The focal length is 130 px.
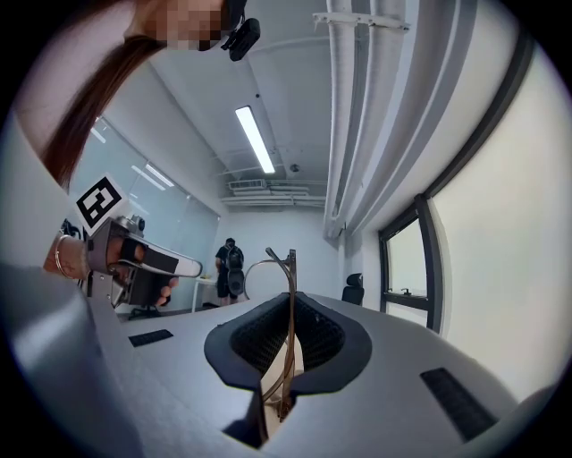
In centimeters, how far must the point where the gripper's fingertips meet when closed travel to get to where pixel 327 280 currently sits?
277.5

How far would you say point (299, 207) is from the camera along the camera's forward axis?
10.853ft

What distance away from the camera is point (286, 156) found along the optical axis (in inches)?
98.83

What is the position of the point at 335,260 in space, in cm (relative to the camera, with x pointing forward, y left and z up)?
(270.8, -92.3, -70.6)

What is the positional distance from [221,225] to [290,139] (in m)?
2.72

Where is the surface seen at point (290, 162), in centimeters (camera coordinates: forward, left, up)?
(262.3, 1.1, 132.9)

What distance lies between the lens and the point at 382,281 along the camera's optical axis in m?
1.48

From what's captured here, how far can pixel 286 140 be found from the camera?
7.201 feet

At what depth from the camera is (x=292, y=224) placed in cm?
316.5

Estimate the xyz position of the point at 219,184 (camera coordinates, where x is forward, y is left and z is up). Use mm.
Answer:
(3223, 1891, 1110)

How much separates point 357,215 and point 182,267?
2.06 meters

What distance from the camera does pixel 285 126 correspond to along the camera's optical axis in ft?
6.35

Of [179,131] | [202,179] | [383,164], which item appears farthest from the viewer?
[202,179]

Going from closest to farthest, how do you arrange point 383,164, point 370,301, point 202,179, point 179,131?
1. point 383,164
2. point 370,301
3. point 179,131
4. point 202,179

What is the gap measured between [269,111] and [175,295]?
11.895ft

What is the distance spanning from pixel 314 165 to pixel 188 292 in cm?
373.9

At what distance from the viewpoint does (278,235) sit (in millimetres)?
3116

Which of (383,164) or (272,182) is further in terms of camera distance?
(272,182)

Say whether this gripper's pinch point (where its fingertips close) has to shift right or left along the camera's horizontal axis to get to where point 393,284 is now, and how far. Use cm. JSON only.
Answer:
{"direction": "right", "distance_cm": 124.0}

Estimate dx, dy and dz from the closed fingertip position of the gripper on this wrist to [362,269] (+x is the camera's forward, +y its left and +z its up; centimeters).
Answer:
(153.3, -95.2, -51.7)

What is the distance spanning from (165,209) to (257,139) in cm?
203.3

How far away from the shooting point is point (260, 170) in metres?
3.04

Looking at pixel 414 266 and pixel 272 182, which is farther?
pixel 272 182

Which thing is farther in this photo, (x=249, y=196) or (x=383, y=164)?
(x=249, y=196)

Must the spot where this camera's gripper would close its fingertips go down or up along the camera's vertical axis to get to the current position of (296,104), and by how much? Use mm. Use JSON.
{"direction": "up", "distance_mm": 1850}

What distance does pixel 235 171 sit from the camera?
2674mm

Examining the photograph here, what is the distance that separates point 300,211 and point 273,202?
2.238 feet
